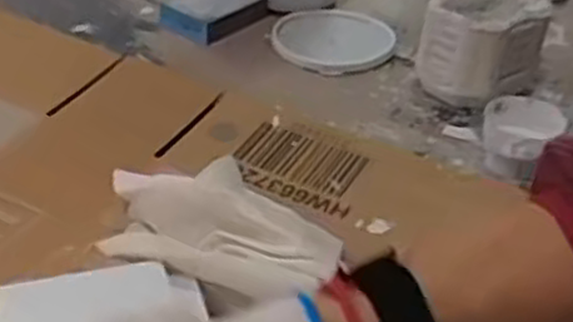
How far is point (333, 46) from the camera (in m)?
0.87
